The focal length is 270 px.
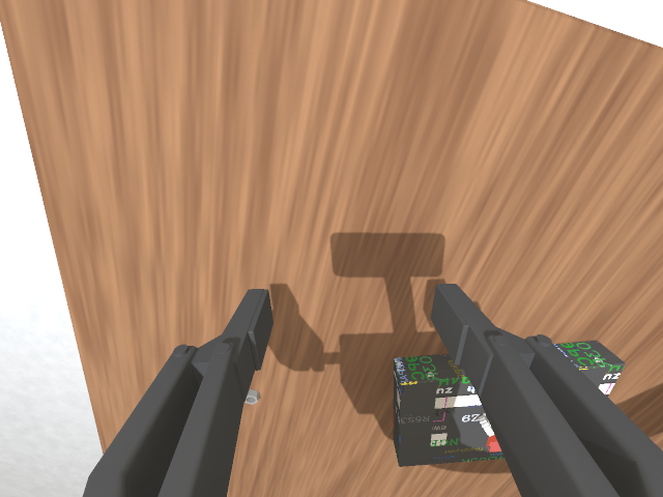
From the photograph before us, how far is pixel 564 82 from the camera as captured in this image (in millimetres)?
118

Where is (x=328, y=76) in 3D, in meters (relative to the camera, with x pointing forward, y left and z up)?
(0.115, 0.001, 0.075)

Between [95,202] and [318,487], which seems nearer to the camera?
[95,202]

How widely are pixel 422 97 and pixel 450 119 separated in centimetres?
1.7

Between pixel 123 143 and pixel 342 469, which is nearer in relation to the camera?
pixel 123 143

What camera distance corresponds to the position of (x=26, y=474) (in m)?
1.486

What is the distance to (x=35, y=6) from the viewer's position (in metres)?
0.103

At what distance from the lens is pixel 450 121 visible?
0.408ft

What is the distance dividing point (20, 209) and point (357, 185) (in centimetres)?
121.2

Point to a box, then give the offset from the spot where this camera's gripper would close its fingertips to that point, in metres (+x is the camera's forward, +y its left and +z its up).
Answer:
[456, 407], offset (0.045, -0.076, -0.081)

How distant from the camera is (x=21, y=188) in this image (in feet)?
2.640

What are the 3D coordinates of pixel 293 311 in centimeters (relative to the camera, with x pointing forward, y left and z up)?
(17.1, 2.4, -4.0)

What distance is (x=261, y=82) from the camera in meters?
0.116

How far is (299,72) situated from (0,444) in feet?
7.718

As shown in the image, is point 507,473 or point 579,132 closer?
point 579,132

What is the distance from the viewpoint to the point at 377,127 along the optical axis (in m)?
0.125

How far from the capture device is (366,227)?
14.7 cm

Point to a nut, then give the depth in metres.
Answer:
(252, 397), 0.198 metres

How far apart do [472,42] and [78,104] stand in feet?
0.568
